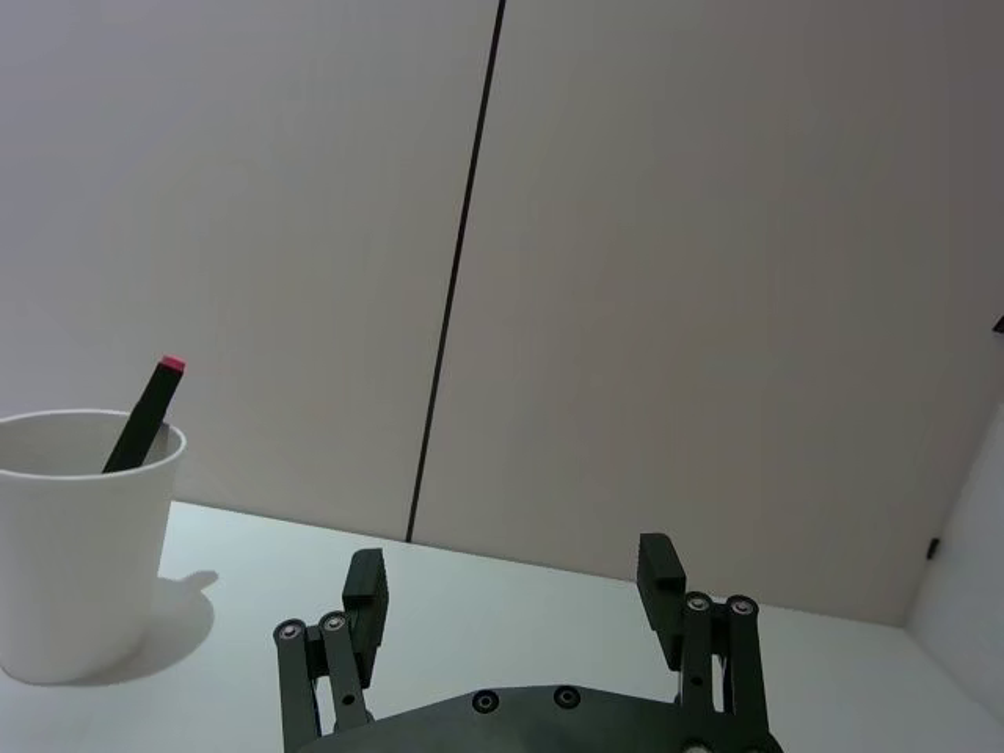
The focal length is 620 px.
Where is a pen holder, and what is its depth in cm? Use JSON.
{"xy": [79, 542], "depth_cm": 27.7}
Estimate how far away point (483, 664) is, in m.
0.376
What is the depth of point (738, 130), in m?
0.397
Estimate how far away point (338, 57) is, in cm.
39.0
